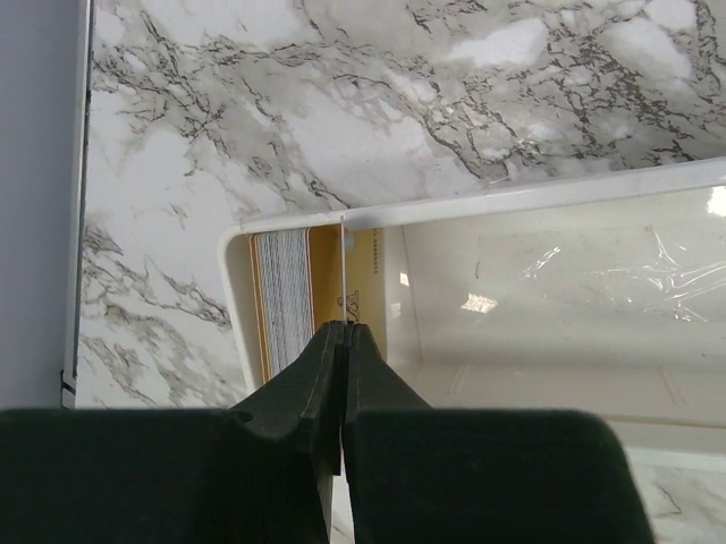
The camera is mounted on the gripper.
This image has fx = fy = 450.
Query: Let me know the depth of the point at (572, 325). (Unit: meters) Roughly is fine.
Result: 0.20 meters
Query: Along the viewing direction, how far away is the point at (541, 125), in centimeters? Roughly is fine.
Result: 19 centimeters
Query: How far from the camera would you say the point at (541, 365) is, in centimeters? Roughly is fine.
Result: 21 centimeters
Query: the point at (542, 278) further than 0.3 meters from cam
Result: nope
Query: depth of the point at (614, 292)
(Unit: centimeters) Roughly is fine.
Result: 19 centimeters
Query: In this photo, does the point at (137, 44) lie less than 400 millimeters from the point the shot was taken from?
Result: yep
